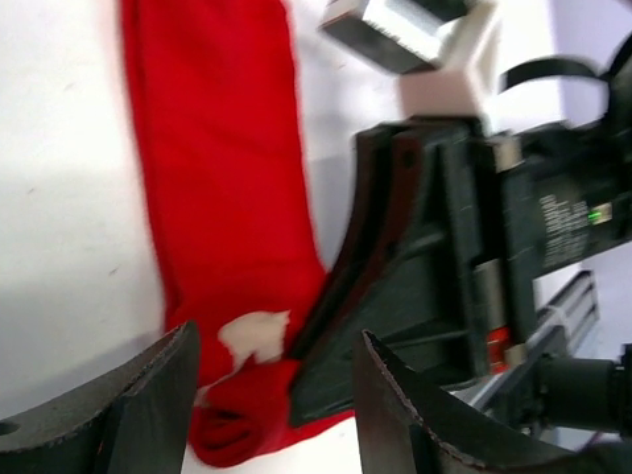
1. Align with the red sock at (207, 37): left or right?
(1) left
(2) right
1
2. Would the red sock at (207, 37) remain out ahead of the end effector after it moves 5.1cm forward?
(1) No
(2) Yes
2
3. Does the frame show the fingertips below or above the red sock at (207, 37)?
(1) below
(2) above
1
